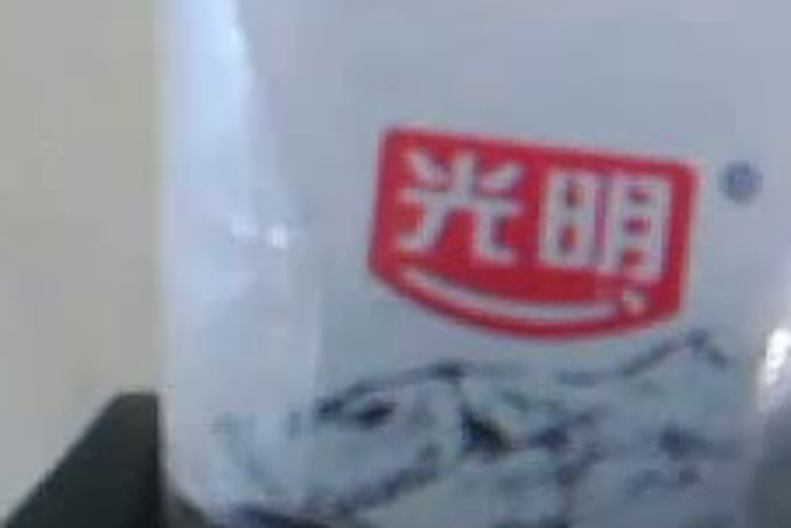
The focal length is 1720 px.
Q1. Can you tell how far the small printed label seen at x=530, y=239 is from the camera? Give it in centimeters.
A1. 8.8 cm

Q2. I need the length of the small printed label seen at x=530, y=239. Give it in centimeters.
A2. 1.6 cm

